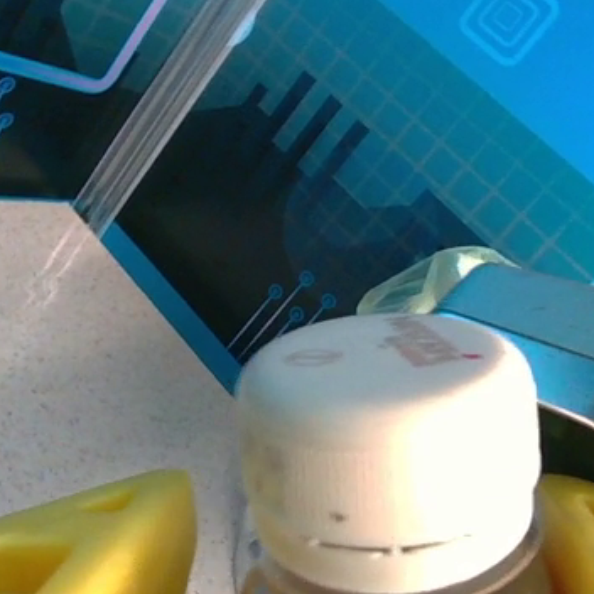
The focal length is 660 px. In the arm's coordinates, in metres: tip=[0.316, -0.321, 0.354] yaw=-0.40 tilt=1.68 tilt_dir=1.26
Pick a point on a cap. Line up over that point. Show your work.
Cap: at (388, 426)
Going straight down, the gripper lands: below the picture
Offset right in the picture: about -0.015 m
Offset up in the picture: about -0.024 m (as if seen from straight overhead; perspective puts the point's pixel above the landing spot)
Picture right, in the arm's axes = (cos(yaw), sin(yaw)) = (cos(-0.40), sin(-0.40)) = (0.921, -0.389)
Picture up, in the arm's axes = (-sin(yaw), cos(yaw)) = (0.389, 0.921)
Move = offset right * picture right + offset up * picture up = -0.015 * (0.921, -0.389) + (-0.024) * (0.389, 0.921) = (-0.023, -0.016) m
Goal = tip + move = (0.316, -0.321) + (-0.023, -0.016) = (0.293, -0.337) m
Length of the move = sqrt((-0.023)^2 + (-0.016)^2) = 0.028 m
Lined up already (within 0.02 m)? 0.028 >= 0.02, so no
